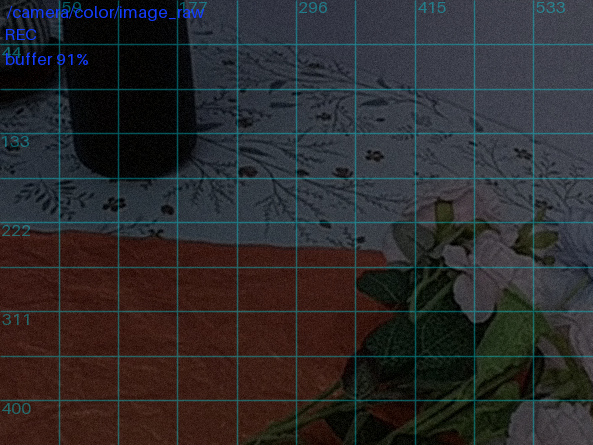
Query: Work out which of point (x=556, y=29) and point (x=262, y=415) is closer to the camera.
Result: point (x=262, y=415)
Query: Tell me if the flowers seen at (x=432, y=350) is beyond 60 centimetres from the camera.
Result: no
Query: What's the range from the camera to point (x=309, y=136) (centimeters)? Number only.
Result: 48
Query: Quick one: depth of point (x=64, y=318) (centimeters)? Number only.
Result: 31
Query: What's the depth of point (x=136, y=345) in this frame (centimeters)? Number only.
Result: 30
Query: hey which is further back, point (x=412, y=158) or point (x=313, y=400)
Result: point (x=412, y=158)
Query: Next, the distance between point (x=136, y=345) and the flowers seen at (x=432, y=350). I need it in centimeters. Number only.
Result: 16
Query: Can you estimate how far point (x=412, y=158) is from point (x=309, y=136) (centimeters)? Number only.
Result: 9
